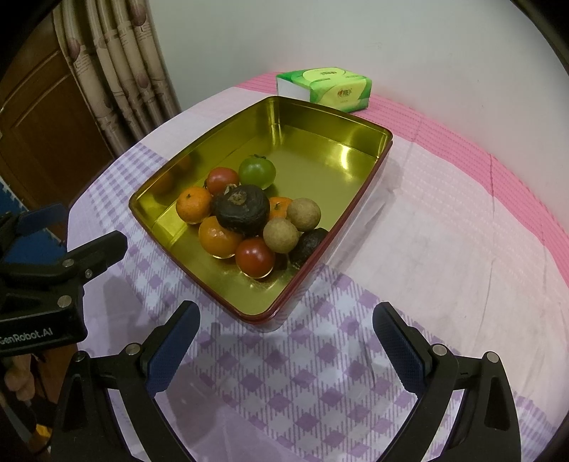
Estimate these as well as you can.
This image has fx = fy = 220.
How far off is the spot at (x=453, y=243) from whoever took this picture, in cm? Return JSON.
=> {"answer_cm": 18.1}
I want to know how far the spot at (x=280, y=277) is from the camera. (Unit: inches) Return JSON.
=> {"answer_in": 7.0}
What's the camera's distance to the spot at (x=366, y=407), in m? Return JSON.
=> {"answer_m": 0.119}
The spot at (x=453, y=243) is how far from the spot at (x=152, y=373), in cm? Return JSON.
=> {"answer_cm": 25.9}
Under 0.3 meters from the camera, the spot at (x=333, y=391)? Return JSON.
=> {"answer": true}
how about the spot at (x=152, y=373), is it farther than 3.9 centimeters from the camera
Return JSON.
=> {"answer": true}
